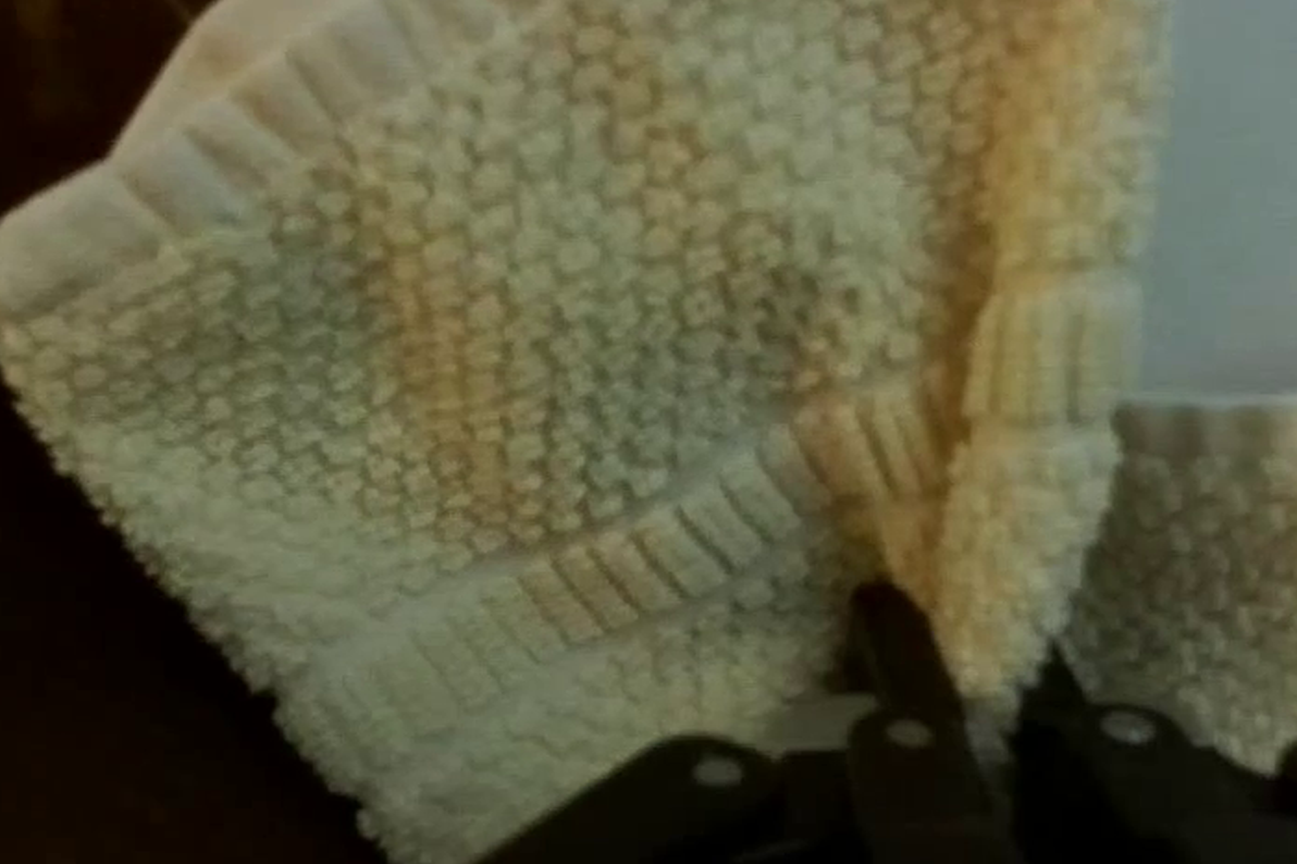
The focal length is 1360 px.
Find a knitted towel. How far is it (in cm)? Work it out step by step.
Position in the image: (578, 333)
Edges: (217, 639), (1159, 33)
Span in the image = √((1159 − 217)² + (639 − 33)²) = 1120 px
Real span ≈ 13.1 cm
Distance from the camera = focal length × real span / span in the image = 1360 × 13.1 / 1120 = 15.9 cm
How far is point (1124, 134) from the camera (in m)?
0.14
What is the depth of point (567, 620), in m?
0.17
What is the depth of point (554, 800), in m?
0.18
